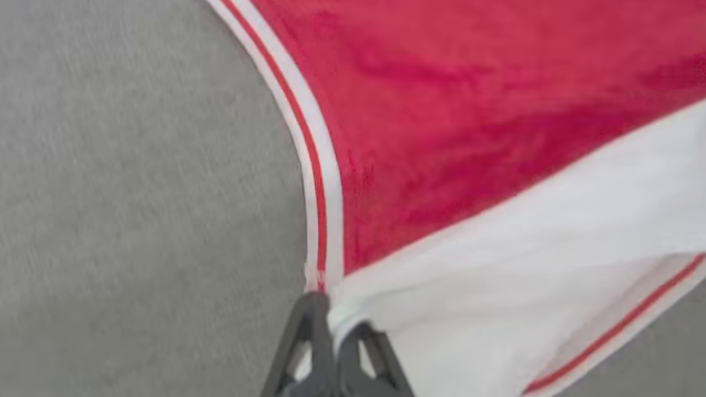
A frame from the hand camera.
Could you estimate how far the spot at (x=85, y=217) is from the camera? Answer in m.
approx. 0.246m
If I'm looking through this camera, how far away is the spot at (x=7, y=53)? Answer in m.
approx. 0.280m
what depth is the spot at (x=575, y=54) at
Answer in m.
approx. 0.240m
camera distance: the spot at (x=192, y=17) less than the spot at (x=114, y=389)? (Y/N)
N
